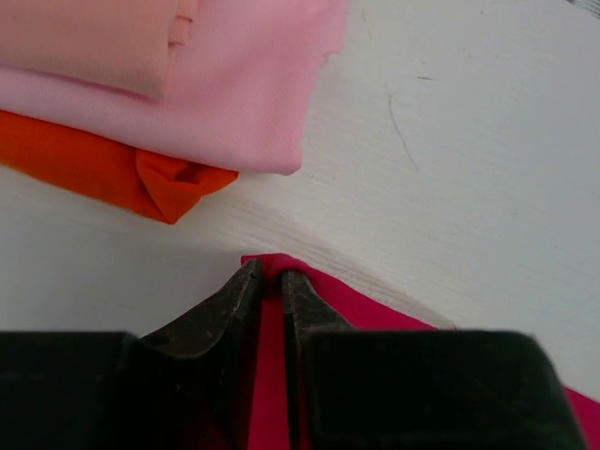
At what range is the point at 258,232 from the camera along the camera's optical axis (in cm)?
18.1

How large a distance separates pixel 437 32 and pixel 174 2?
0.496 feet

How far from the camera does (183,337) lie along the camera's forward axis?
77 millimetres

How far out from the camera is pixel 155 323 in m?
0.17

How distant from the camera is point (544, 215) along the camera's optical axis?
0.22 meters

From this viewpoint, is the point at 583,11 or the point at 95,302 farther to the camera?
the point at 583,11

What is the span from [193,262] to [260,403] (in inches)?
2.64

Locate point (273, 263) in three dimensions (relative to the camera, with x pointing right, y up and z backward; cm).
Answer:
(-1.2, -1.7, -17.3)

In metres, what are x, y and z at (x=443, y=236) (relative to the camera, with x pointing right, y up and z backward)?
(0.074, -0.006, -0.205)

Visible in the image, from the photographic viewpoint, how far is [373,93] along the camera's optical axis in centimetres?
19.9

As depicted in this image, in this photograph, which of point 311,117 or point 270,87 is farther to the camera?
point 311,117

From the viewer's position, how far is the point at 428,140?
20.6 cm

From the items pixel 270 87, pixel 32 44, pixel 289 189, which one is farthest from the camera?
pixel 289 189

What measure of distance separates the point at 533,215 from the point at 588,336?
0.249ft

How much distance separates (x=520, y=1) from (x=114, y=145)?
0.23 m

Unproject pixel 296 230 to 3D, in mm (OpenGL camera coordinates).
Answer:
(-1, -2, -185)

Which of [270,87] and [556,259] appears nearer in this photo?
[270,87]

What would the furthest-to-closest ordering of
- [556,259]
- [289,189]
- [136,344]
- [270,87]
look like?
[556,259] > [289,189] > [270,87] > [136,344]

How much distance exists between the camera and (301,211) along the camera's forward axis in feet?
0.61

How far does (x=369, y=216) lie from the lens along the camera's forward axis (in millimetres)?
195

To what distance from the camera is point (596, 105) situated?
23.6cm

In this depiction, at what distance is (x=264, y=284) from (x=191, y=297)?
34mm

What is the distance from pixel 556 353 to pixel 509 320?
0.04 m
